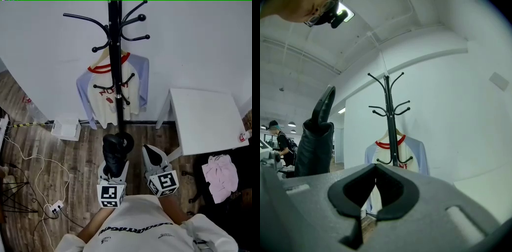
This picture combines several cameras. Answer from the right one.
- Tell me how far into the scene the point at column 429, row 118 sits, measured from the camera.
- 70.0 centimeters.
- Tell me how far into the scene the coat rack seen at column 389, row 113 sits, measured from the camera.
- 52.8 centimeters.
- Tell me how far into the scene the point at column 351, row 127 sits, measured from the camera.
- 125.8 centimeters.
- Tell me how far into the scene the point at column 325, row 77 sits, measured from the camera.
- 212.3 centimeters.
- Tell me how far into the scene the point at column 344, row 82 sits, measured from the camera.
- 180.0 centimeters.
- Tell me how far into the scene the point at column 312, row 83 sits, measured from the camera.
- 210.8 centimeters.
